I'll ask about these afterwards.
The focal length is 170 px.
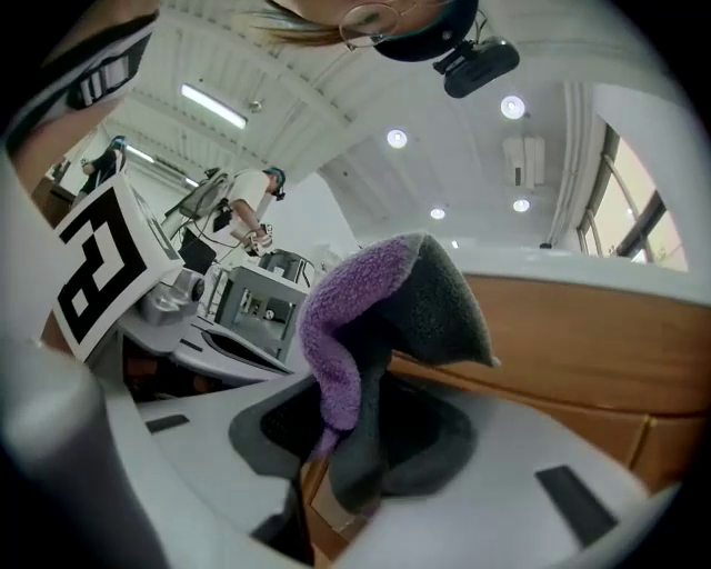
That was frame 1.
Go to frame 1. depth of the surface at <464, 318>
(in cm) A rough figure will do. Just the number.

7

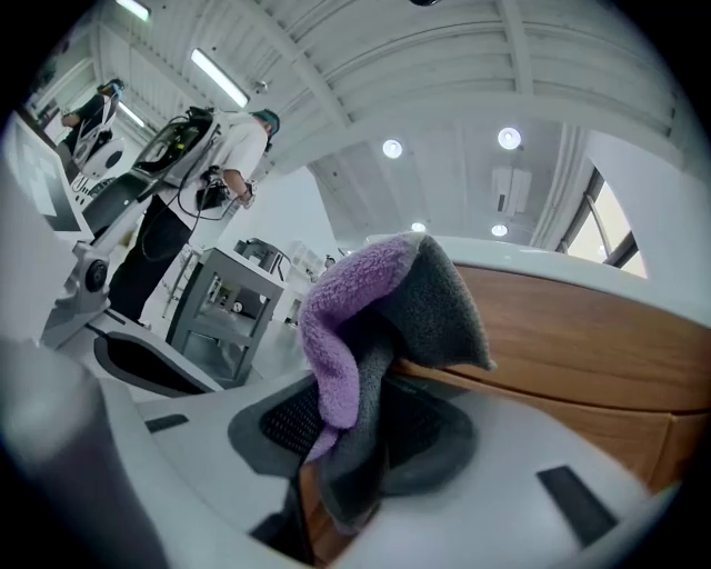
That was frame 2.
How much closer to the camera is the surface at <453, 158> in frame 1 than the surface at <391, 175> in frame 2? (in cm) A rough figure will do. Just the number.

99

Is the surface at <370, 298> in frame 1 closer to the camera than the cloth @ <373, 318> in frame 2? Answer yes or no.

yes

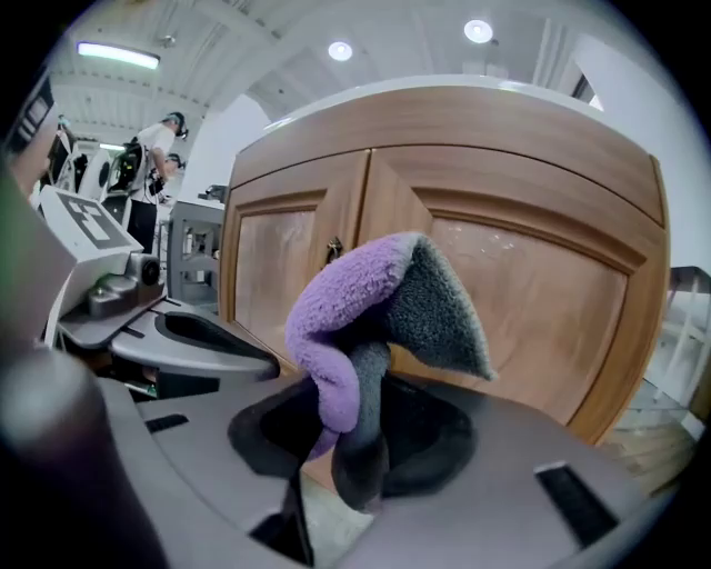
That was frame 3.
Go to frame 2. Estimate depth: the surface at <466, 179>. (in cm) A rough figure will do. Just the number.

327

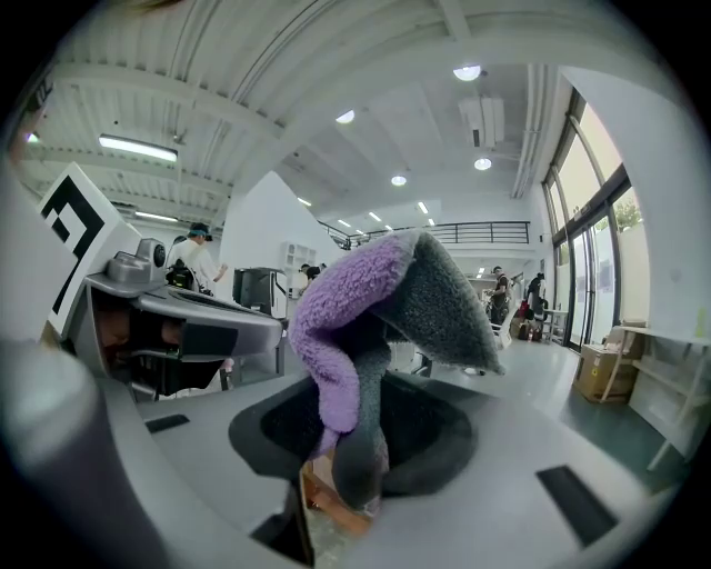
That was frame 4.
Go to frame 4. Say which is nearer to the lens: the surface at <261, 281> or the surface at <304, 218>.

surface at <261, 281>

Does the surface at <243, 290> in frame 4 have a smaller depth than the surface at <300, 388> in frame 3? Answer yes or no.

no

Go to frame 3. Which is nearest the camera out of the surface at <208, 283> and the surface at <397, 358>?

surface at <397, 358>

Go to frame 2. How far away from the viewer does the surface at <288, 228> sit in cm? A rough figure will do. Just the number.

332

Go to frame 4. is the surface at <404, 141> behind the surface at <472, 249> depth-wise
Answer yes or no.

no

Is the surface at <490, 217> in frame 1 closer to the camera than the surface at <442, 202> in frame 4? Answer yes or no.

yes

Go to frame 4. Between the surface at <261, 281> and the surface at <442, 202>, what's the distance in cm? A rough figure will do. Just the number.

576

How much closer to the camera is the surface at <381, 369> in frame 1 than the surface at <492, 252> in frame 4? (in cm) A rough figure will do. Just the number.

406

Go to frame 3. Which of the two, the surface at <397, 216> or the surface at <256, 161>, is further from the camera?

surface at <256, 161>

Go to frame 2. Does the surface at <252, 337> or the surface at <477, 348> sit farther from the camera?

surface at <252, 337>

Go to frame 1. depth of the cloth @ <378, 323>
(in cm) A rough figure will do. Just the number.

9

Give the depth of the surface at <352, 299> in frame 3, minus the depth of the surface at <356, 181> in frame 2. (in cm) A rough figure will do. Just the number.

-463

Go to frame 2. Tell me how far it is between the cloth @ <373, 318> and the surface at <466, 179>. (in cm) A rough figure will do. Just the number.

500

